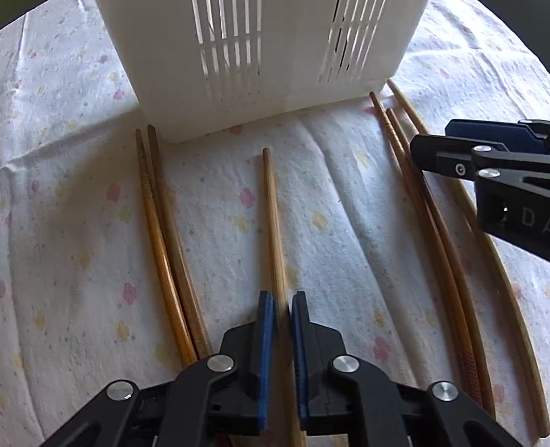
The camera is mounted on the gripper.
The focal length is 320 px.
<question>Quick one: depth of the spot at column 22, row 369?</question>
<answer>Estimated at 4.3 in.</answer>
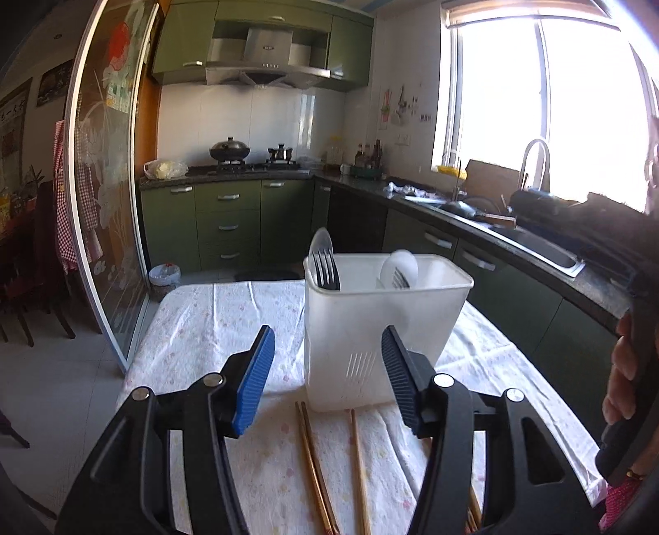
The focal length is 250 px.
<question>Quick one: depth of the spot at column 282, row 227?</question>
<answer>Estimated at 73.9 in.</answer>
